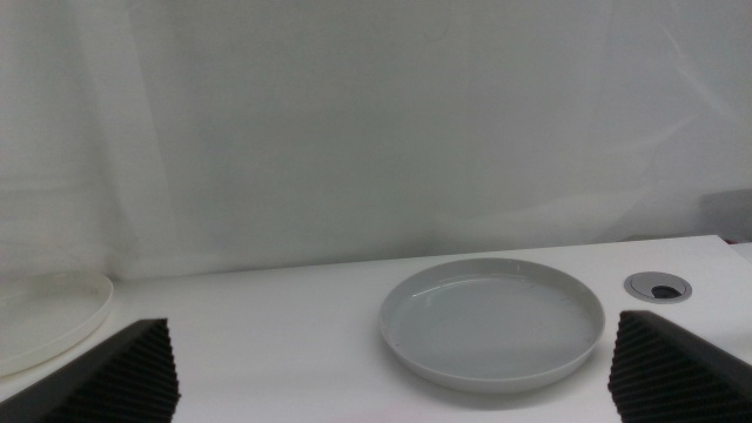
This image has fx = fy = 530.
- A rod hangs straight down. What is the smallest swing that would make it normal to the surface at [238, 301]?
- About 0 deg
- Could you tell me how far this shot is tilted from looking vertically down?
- About 69 deg
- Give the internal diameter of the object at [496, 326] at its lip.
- About 18.3 centimeters
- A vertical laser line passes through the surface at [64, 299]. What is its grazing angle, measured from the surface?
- About 86 deg
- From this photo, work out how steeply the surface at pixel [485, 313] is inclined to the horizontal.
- About 1 deg
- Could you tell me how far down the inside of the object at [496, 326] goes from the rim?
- About 1.6 centimeters
